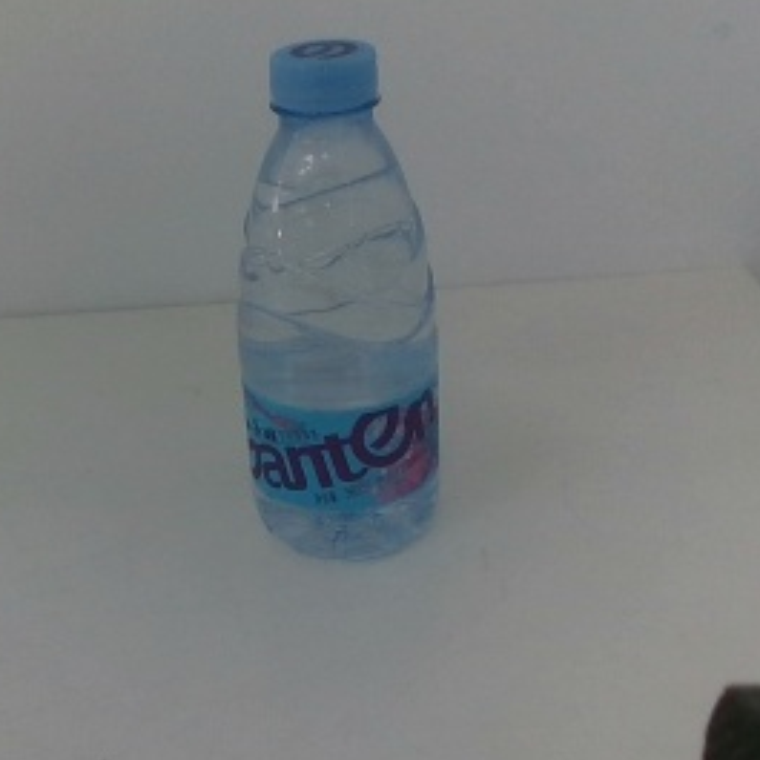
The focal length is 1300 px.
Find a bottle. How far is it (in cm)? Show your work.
Position in the image: (336, 293)
Edges: (330, 41), (342, 557)
Apparent span = √((342 − 330)² + (557 − 41)²) = 516 px
Actual span ≈ 16.4 cm
Depth = focal length × actual span / apparent span = 1300 × 16.4 / 516 = 41.3 cm
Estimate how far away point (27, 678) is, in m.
0.400
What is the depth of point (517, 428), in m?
0.513
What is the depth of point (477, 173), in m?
0.615
